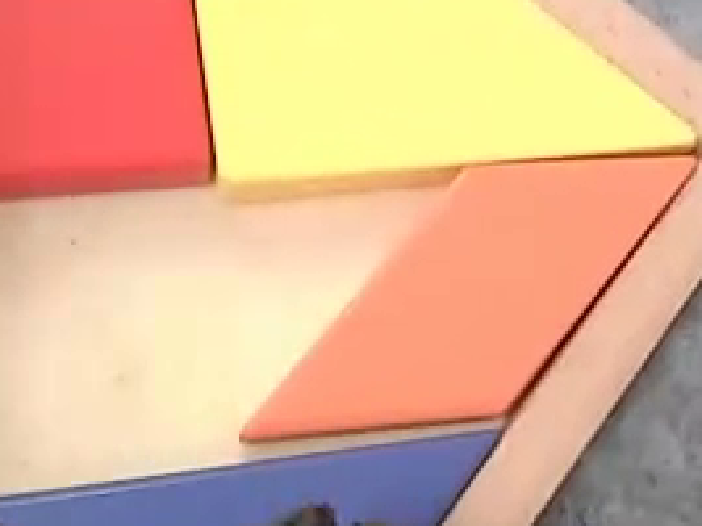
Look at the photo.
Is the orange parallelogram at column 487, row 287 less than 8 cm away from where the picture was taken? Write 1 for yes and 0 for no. 0
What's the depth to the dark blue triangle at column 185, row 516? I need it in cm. 14.9 cm
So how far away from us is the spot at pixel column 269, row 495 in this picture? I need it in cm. 15.2 cm
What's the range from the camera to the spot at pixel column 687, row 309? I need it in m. 0.175 m
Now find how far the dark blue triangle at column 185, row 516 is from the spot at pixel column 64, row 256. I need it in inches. 1.5 in
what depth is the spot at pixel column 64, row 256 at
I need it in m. 0.160 m
